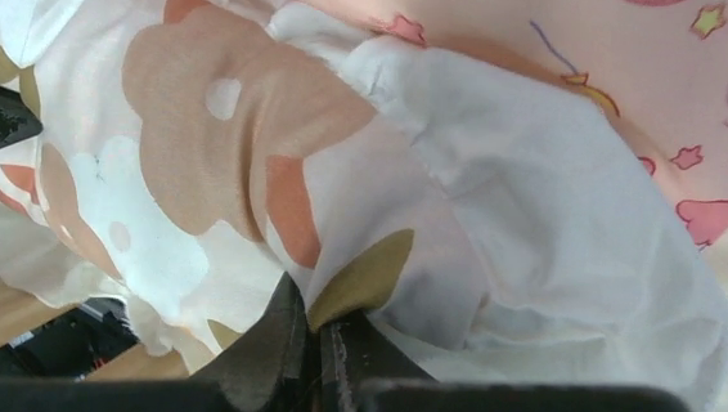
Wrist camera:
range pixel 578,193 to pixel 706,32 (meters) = 0.037
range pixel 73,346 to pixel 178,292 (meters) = 0.469
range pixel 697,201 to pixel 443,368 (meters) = 0.070
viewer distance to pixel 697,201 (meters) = 0.130
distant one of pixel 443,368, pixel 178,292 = pixel 178,292
